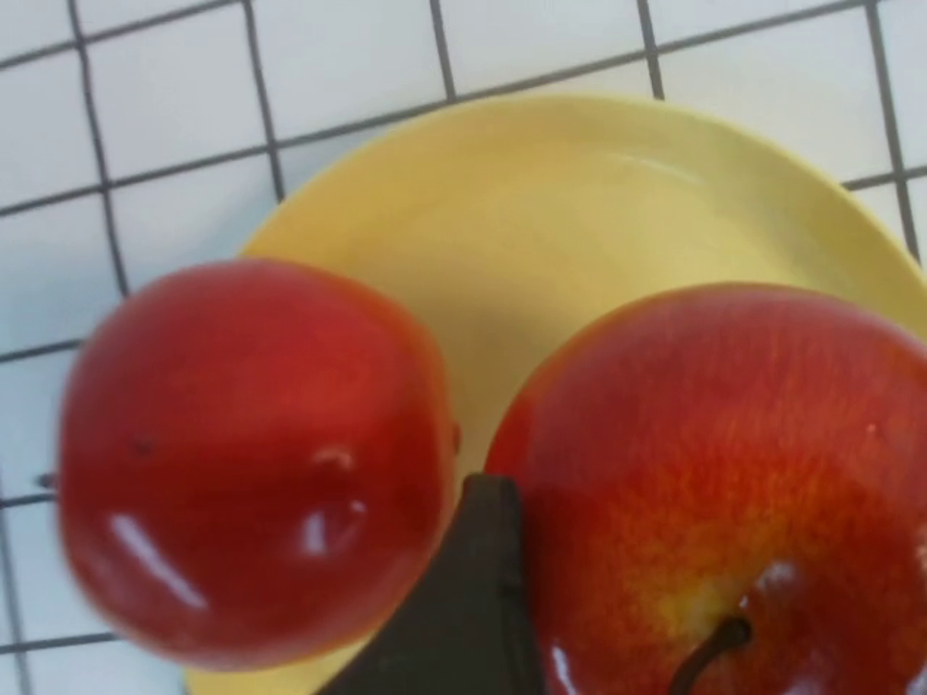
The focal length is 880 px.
Operator: Sweeping your eyes across from the left edge, would the red apple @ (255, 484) be seen after or before the midpoint?
Robot: Before
Operator: If the robot shifts sideways to the camera's right, does it go away from or toward the red apple?
Robot: Away from
